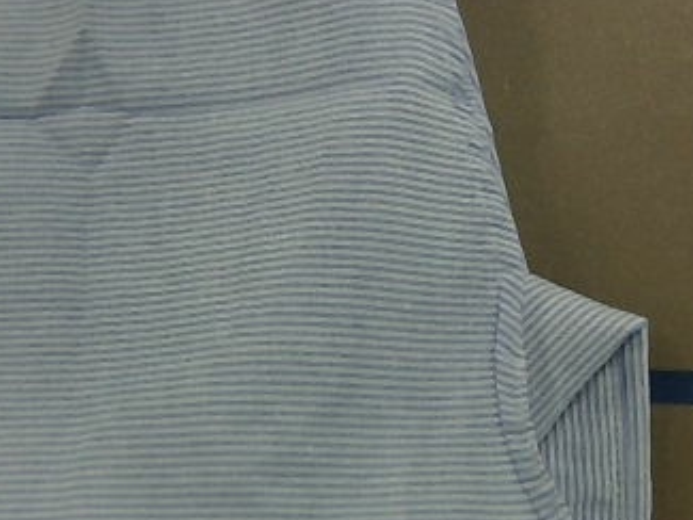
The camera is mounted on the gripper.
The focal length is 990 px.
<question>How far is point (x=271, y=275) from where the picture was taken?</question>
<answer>27.6 centimetres</answer>
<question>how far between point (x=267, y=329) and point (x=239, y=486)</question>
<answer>4.3 centimetres</answer>
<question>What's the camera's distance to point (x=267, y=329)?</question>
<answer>27.1 centimetres</answer>
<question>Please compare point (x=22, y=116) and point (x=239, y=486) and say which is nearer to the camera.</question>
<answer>Point (x=239, y=486)</answer>
